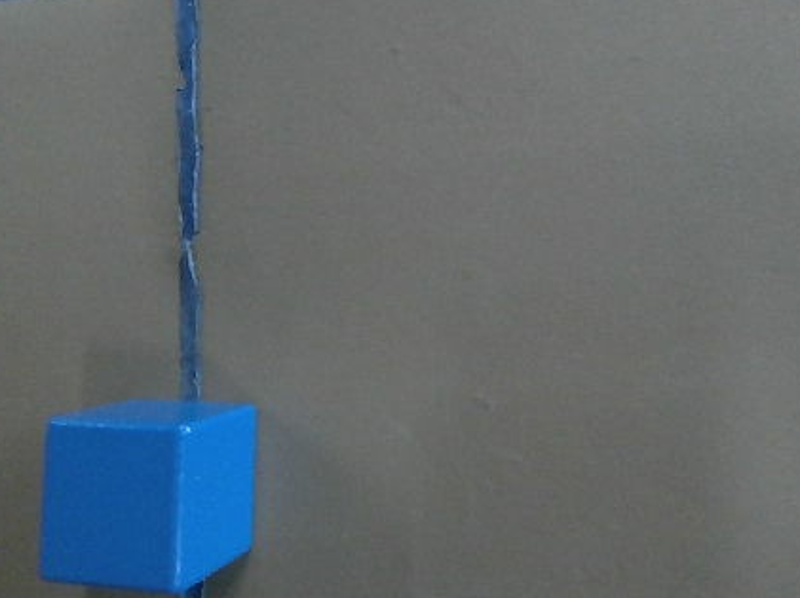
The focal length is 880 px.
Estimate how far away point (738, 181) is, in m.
0.284
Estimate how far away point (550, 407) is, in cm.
29.2
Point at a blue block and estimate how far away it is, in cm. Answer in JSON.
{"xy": [147, 479], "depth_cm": 26.5}
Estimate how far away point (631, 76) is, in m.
0.294
